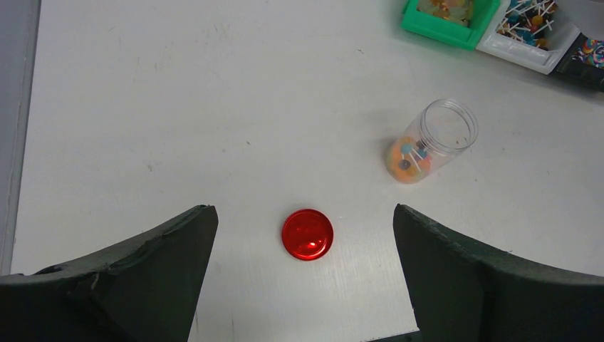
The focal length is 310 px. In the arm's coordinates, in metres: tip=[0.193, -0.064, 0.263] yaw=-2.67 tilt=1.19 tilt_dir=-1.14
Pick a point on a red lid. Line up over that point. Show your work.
Red lid: pixel (307, 233)
Where the gripper would land: (286, 248)
Offset right in the image: about 0.026 m
Offset up in the image: about 0.018 m
Image right, in the arm's axes = (cos(yaw), sin(yaw)) = (cos(-2.67), sin(-2.67)) = (-0.891, -0.454)
Image up, in the arm's axes = (-sin(yaw), cos(yaw)) = (0.454, -0.891)
Move = offset right * image right + offset up * image up = 0.026 * (-0.891, -0.454) + 0.018 * (0.454, -0.891) = (-0.015, -0.028) m
Goal = tip + move = (0.193, -0.064) + (-0.015, -0.028) = (0.178, -0.092) m
Length of the move = sqrt((-0.015)^2 + (-0.028)^2) = 0.032 m
Lined up already (within 0.02 m)? 0.032 >= 0.02, so no
